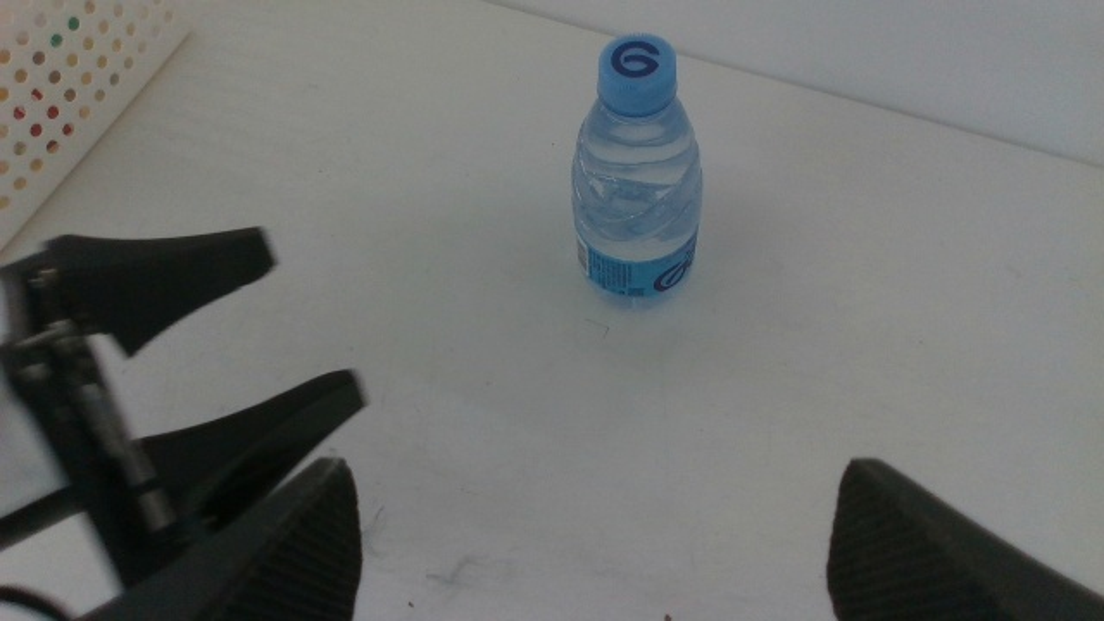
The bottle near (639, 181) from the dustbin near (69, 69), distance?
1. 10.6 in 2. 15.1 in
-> 2
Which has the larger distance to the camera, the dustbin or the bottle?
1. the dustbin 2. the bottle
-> 1
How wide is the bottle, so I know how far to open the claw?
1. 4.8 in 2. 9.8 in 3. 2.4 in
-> 3
